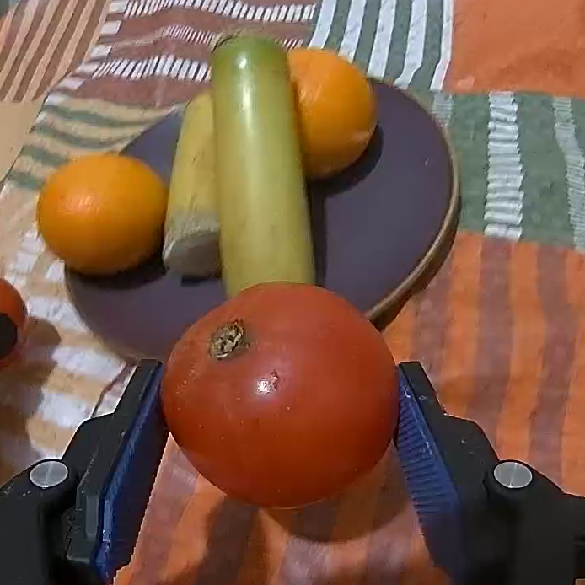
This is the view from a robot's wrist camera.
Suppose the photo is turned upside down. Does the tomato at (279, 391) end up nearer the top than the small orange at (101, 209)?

yes

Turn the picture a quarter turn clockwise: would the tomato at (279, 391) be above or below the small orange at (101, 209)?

below

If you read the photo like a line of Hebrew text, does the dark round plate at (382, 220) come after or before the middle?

before

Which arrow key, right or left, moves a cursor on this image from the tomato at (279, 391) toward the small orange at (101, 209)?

left

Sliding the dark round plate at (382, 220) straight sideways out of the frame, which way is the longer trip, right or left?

left

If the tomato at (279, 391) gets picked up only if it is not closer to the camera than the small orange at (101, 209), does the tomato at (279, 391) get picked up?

no

